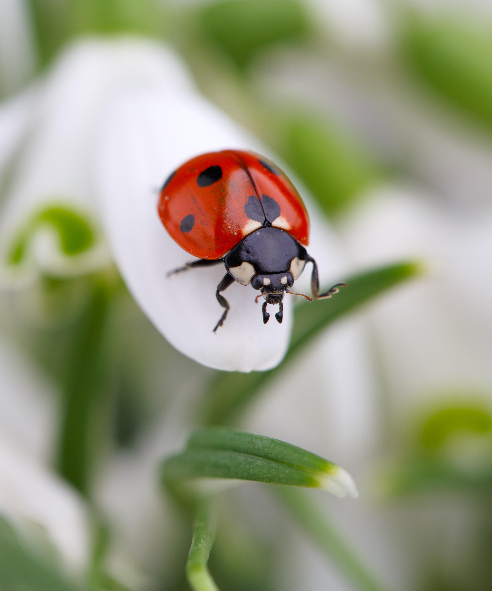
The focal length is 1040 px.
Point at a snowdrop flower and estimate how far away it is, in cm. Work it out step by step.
Pixel: (150, 247)
Edge pixels: (129, 91), (240, 370)
Apparent size = √((240 - 129)² + (370 - 91)²) = 300 px
Physical size ≈ 1.2 cm
Depth = focal length × physical size / apparent size = 1040 × 1.2 / 300 = 4.2 cm
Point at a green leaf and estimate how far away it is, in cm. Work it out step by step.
Pixel: (302, 335)
Edge pixels: (201, 415), (414, 262)
Apparent size = √((414 - 201)² + (415 - 262)²) = 262 px
Physical size ≈ 1.1 cm
Depth = focal length × physical size / apparent size = 1040 × 1.1 / 262 = 4.4 cm
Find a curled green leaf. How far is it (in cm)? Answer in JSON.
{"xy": [255, 463], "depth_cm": 3.6}
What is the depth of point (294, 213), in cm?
4.4
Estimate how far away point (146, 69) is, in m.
0.055
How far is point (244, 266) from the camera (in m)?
0.043
